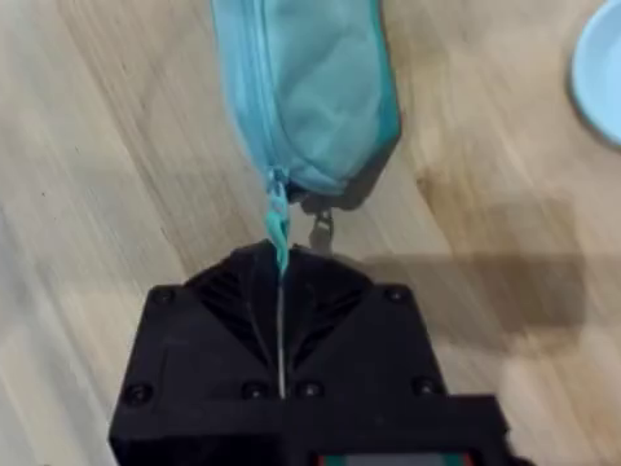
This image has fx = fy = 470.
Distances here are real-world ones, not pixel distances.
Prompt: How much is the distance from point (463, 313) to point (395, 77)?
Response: approx. 0.128 m

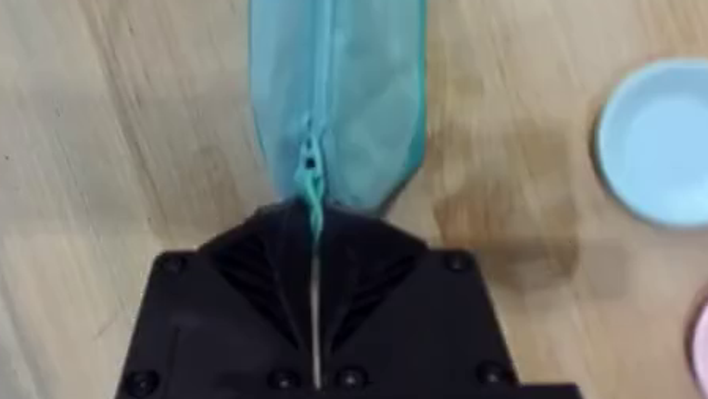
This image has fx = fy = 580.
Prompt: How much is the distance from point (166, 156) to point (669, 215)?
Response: approx. 0.246 m

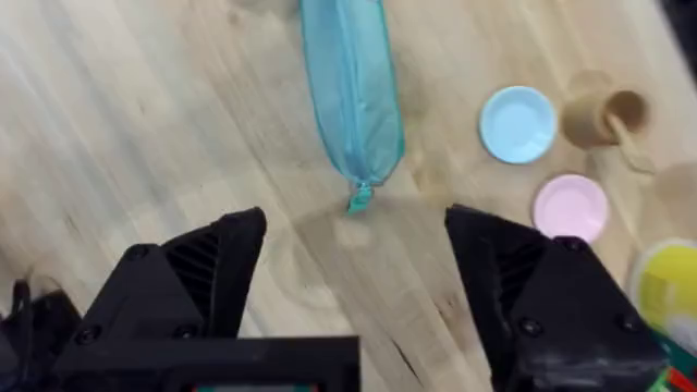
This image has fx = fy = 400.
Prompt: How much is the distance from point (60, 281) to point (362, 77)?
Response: approx. 0.381 m

